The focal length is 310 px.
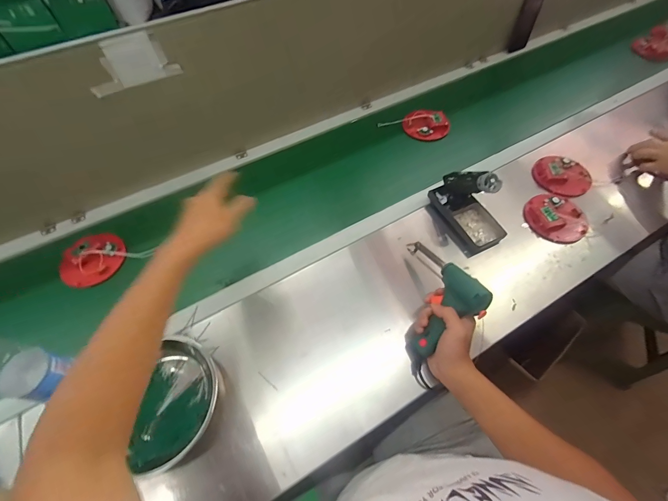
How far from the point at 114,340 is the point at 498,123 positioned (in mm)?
1213

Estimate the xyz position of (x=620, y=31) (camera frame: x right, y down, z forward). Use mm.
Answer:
(705, -539, 766)

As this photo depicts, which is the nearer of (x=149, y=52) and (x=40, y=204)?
(x=149, y=52)

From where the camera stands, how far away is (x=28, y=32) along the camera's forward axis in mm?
1842

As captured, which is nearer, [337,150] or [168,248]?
[168,248]

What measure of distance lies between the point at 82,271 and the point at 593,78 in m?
1.386

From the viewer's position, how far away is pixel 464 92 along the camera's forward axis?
3.410 ft

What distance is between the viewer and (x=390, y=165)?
0.894 metres

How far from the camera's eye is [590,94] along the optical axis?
93.0 centimetres

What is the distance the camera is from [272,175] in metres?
1.010

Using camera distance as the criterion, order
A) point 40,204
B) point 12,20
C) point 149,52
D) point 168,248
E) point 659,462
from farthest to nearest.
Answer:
point 12,20 → point 659,462 → point 40,204 → point 149,52 → point 168,248

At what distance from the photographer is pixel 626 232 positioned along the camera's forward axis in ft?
2.499

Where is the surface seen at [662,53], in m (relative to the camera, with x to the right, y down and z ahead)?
(1.058, -0.634, 1.003)

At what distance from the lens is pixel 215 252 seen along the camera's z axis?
101.8 centimetres

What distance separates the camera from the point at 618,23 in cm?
75.8

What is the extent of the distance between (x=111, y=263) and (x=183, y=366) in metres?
0.277

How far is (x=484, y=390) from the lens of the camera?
1.466 feet

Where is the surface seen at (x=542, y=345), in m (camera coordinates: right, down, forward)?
(0.601, 0.275, 0.898)

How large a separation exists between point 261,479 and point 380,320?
0.388m

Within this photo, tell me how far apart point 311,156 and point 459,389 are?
0.755 m

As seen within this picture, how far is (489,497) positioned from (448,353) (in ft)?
0.778

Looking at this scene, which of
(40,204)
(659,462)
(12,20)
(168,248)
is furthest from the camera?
(12,20)

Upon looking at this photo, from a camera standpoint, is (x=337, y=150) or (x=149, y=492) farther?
(x=337, y=150)
